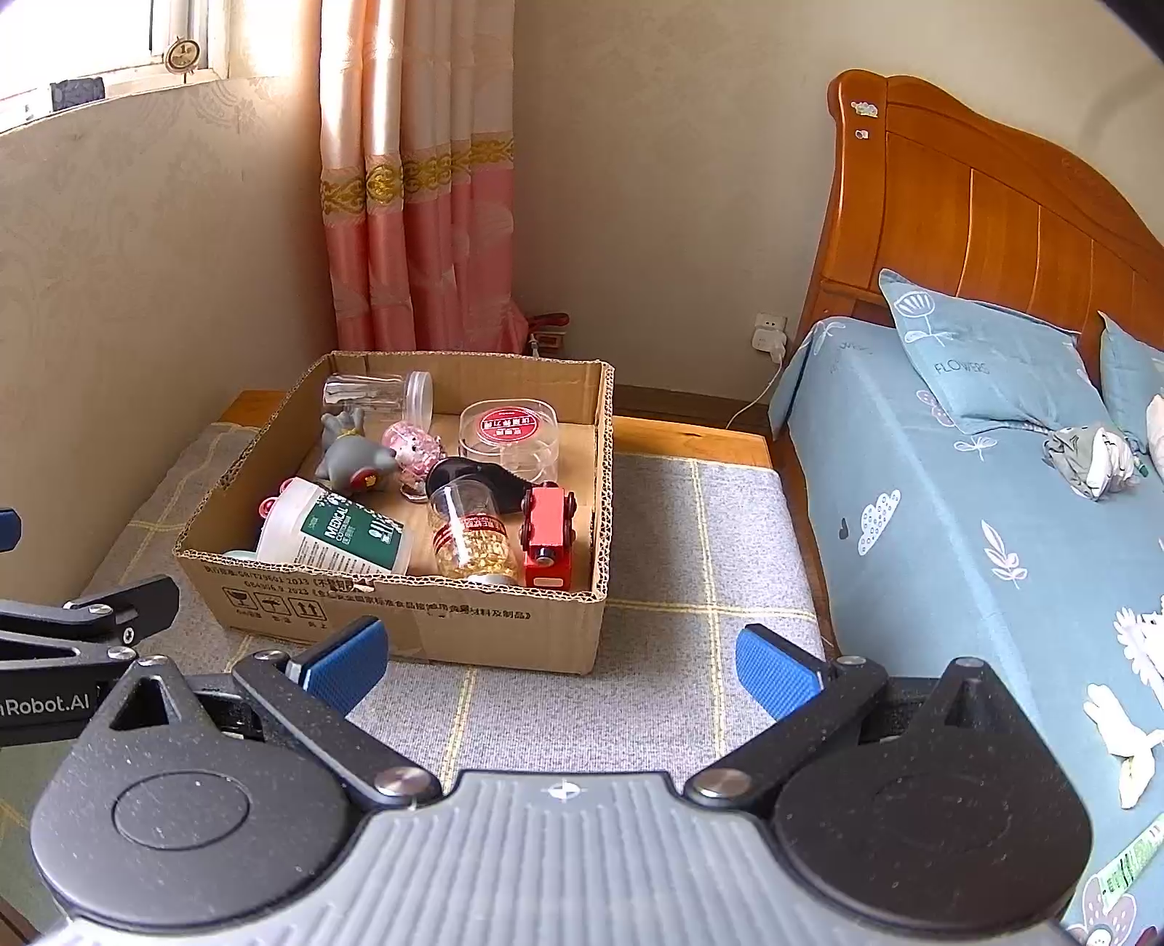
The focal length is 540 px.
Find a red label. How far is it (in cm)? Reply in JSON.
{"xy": [507, 425], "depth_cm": 39.6}
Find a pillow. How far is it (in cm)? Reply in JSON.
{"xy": [996, 366], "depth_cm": 83.8}
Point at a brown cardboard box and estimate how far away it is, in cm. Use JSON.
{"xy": [434, 618], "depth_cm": 27.4}
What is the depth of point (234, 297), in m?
0.502
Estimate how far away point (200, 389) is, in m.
0.472
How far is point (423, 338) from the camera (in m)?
0.789
